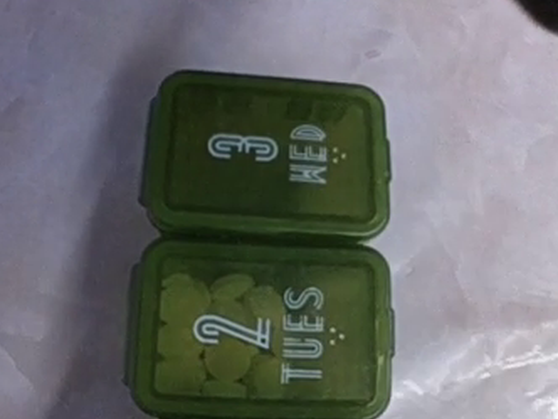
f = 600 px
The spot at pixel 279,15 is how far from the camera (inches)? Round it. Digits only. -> 6
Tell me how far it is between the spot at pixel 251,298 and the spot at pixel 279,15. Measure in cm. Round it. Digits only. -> 8
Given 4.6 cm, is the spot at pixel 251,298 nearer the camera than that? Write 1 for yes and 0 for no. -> 0
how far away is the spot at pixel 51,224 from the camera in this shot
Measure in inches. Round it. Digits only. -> 5
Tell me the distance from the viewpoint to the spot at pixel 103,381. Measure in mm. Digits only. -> 113
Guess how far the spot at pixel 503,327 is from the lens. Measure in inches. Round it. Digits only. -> 5
